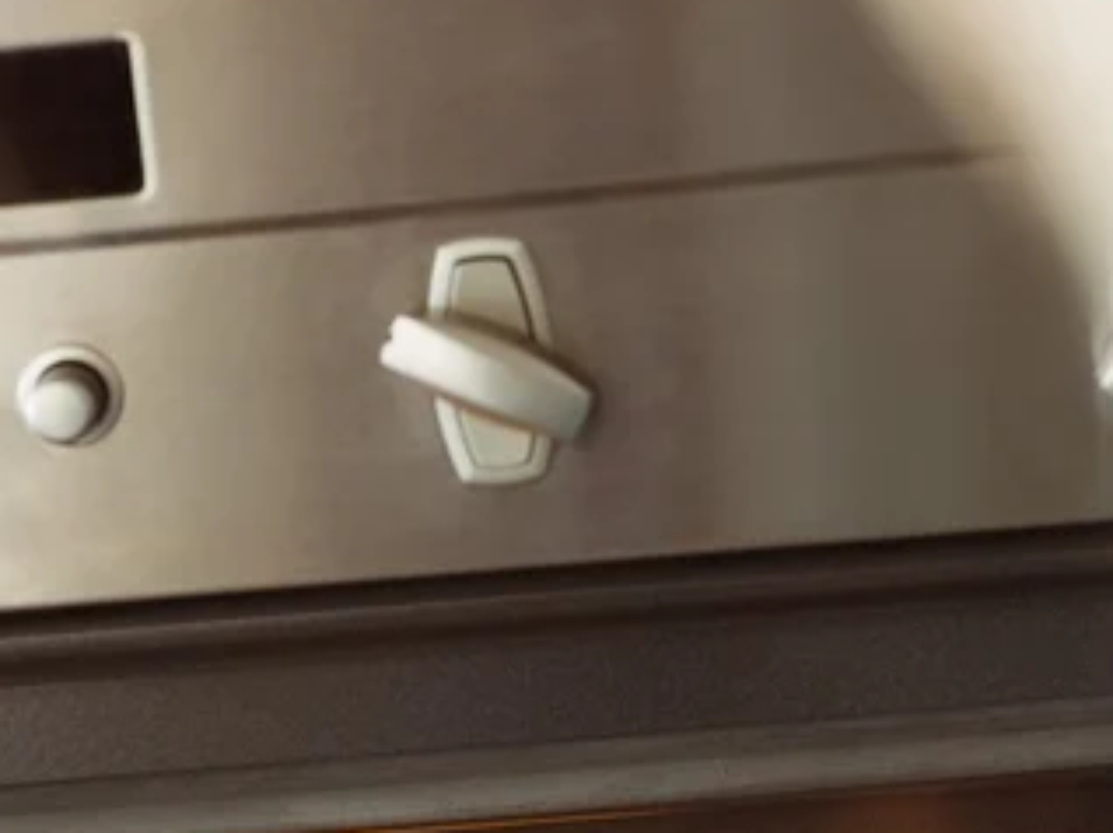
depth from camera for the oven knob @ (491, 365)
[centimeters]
Roughly 101 cm from the viewpoint.
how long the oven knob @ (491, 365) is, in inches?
I'd guess 2 in.
